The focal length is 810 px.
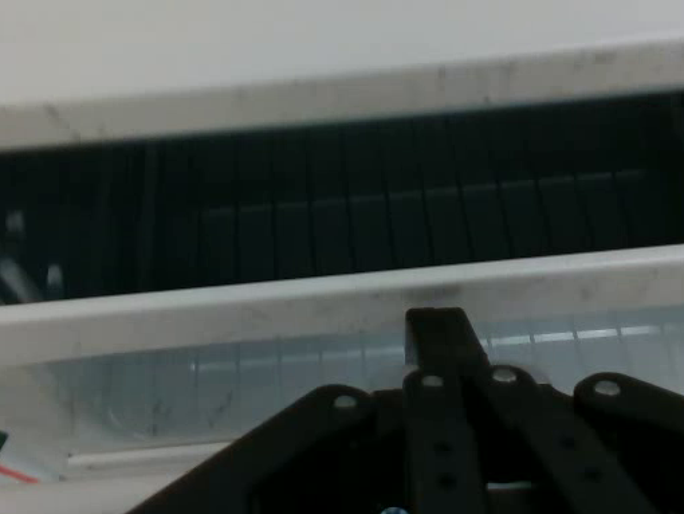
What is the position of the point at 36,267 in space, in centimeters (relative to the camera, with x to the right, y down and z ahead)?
(-13.4, 0.5, 35.5)

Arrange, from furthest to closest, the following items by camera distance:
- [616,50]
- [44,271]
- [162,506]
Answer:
[44,271], [616,50], [162,506]

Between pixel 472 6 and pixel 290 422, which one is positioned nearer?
pixel 290 422

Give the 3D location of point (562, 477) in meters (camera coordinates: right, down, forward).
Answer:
(0.030, 0.030, 0.113)

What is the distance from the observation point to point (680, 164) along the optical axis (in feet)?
1.74

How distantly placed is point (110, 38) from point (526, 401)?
0.454 ft

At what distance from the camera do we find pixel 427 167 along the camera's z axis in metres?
0.54

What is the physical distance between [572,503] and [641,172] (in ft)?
1.51

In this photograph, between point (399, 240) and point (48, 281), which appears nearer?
point (48, 281)

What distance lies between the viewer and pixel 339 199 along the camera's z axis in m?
0.53

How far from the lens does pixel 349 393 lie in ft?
0.47

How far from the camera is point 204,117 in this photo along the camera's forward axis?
0.665ft

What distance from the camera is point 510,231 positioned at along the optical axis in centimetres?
51.1

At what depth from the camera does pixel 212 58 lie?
200 mm

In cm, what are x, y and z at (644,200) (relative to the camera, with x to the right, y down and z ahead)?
(18.9, -3.5, 51.7)

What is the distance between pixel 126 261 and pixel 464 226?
0.692 feet

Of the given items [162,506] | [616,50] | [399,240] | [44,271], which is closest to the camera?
[162,506]

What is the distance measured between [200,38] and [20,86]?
4.6cm

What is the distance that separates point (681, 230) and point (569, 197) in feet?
0.22

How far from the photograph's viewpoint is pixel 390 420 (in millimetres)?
144

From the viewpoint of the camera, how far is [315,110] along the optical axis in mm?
203

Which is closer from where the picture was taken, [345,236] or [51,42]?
[51,42]

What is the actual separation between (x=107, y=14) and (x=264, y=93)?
0.162 ft
